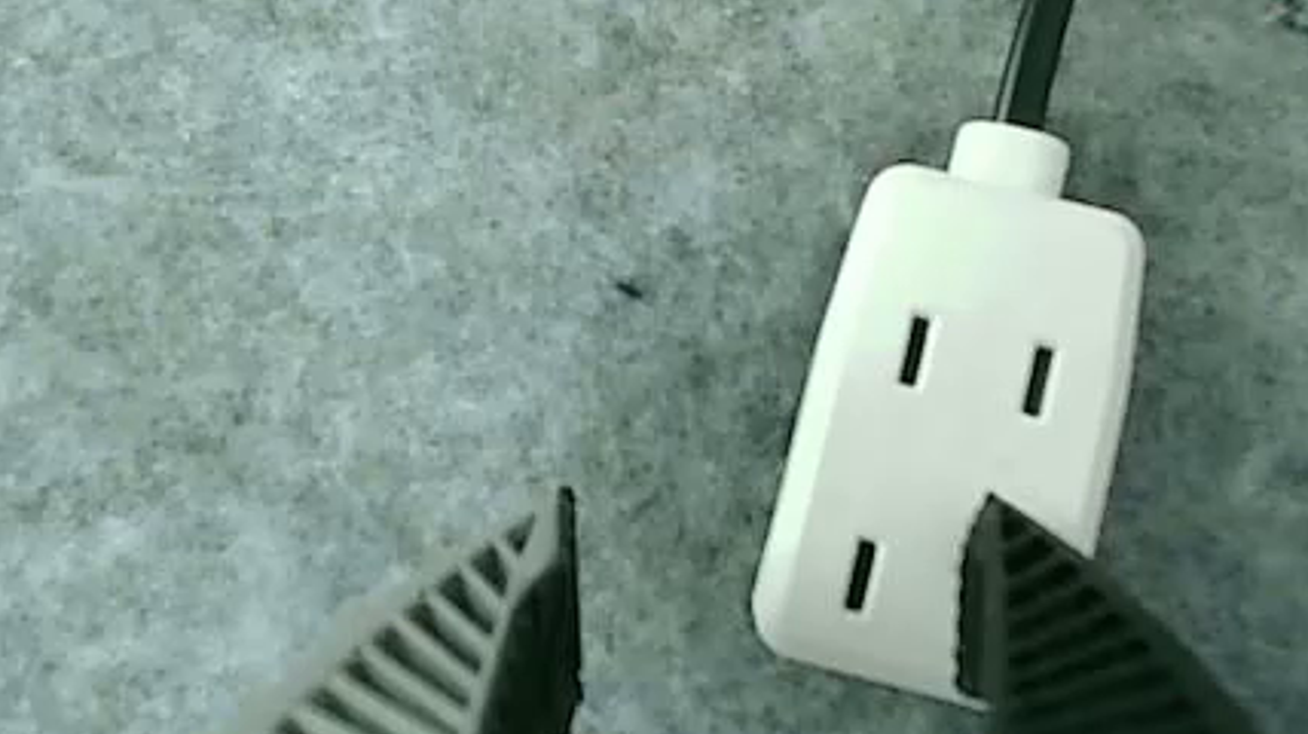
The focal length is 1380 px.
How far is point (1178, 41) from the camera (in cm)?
15.3
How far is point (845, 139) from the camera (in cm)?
15.5
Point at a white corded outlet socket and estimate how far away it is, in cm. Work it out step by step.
Location: (976, 350)
Edges: (895, 687), (1032, 128)
Size in pixels = √((1032 − 895)² + (687 − 128)²) = 576 px
Actual size ≈ 5.5 cm
Distance = focal length × actual size / size in pixels = 1380 × 5.5 / 576 = 13.2 cm
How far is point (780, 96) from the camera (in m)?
0.156
